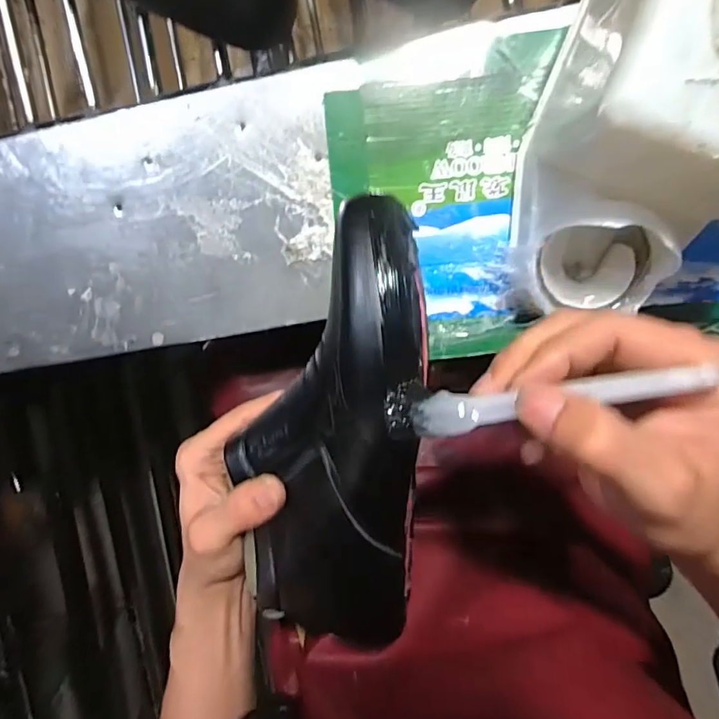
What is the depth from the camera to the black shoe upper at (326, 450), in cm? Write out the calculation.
Opposite edges: (352, 198), (311, 635)
Real size across the view ≈ 26.7 cm
Size in the image = √((352 - 311)² + (635 - 198)²) = 439 px
Focal length ≈ 490 px
Distance from the camera = focal length × real size / size in the image = 490 × 26.7 / 439 = 29.8 cm
